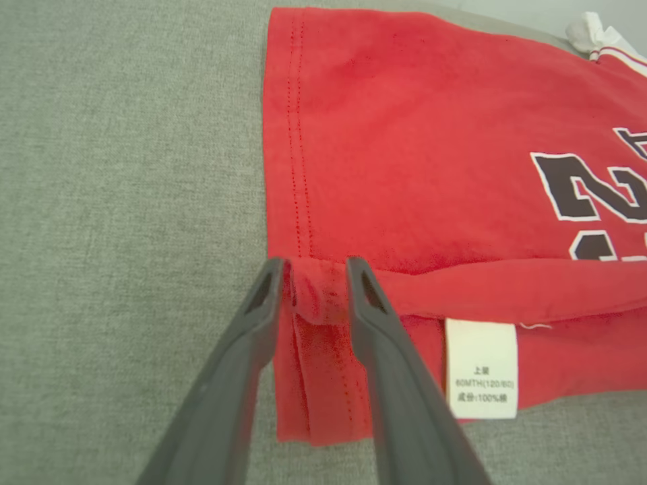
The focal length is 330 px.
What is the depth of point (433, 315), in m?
0.112
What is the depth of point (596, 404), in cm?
12.3
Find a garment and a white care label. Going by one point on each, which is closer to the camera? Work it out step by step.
Garment: at (452, 135), depth ≈ 16.3 cm
White care label: at (480, 367), depth ≈ 10.5 cm
Compare the depths: 10.5 < 16.3
Closer to the camera: white care label
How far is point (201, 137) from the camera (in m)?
0.140
